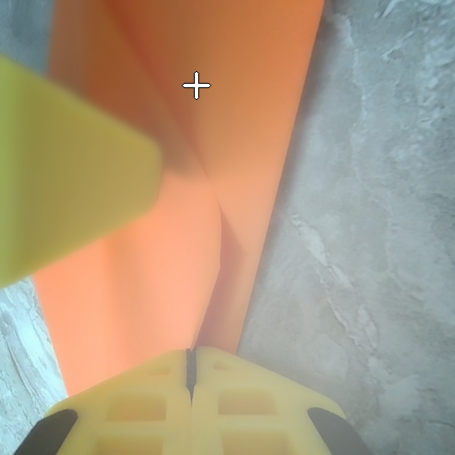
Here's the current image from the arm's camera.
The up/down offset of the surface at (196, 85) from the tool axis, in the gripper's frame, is 6.5 centimetres up.
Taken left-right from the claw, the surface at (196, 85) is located 0.1 centimetres right.
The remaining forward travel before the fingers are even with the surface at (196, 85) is 2.1 centimetres.
